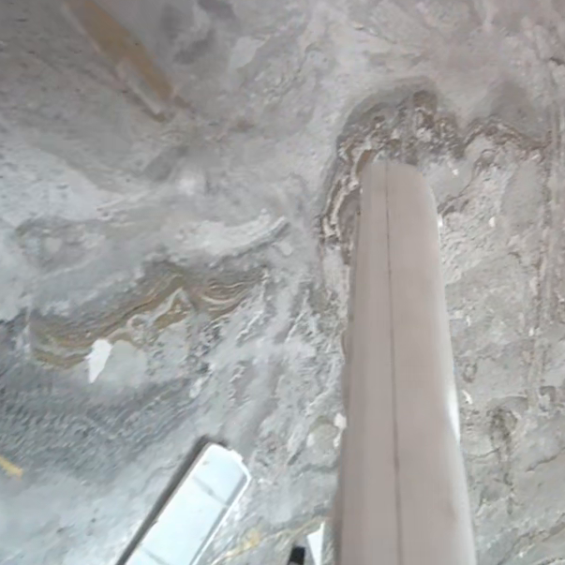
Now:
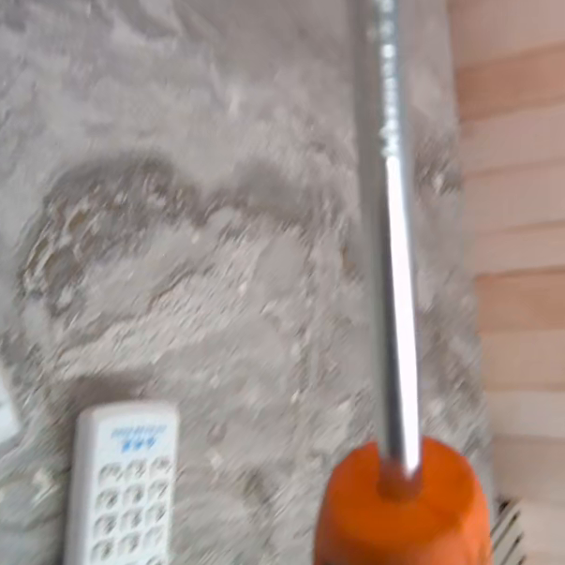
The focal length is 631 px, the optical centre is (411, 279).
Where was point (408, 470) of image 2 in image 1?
moved
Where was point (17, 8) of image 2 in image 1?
out of view
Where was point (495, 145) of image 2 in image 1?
out of view
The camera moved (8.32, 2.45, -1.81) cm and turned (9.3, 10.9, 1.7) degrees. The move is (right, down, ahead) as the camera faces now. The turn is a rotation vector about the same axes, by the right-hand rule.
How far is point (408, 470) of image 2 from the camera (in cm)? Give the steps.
In image 1: it moved, so can't triangulate
Depth ~ 7.1 cm
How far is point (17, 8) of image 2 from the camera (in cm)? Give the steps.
In image 1: out of view, so can't triangulate
Depth ~ 28.7 cm
